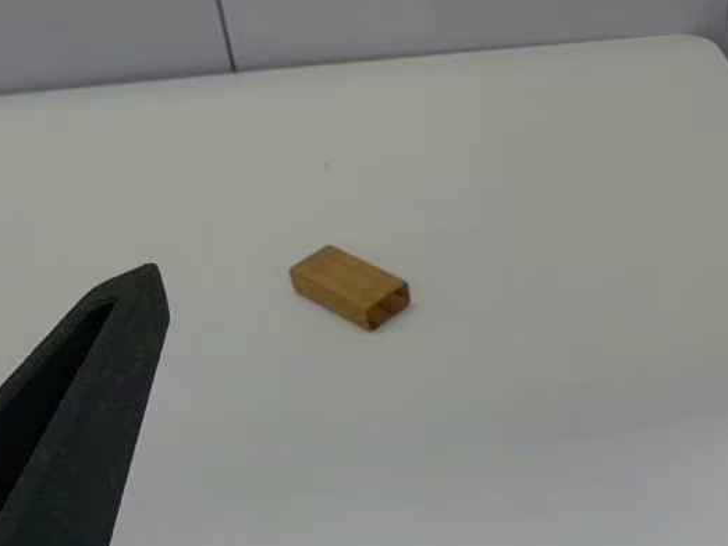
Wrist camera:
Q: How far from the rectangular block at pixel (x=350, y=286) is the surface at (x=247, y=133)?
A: 8.6 inches
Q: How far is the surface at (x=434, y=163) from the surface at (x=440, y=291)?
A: 5.1 inches
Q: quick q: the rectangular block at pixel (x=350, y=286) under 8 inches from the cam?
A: no
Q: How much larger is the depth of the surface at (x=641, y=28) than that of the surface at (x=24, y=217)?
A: 4.3 inches
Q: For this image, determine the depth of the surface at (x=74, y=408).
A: 3.8 inches
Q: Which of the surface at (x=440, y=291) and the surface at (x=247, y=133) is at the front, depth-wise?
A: the surface at (x=440, y=291)
